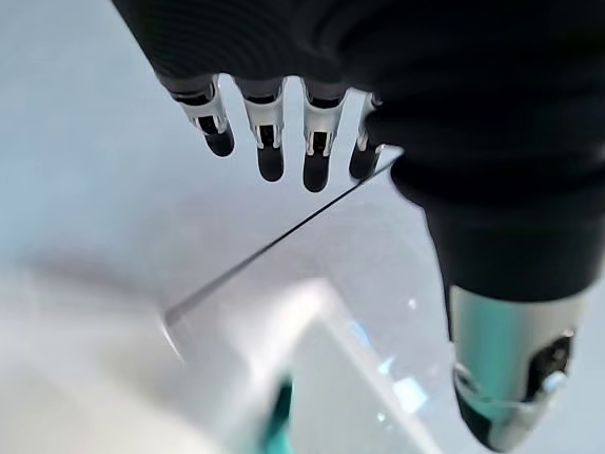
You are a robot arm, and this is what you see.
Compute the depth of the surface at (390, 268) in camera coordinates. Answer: 0.534 m.
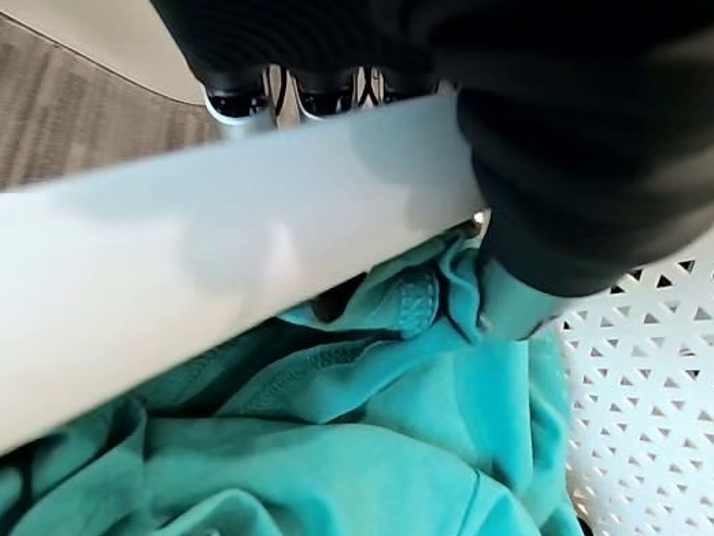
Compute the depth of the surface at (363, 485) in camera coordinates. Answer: 0.115 m.
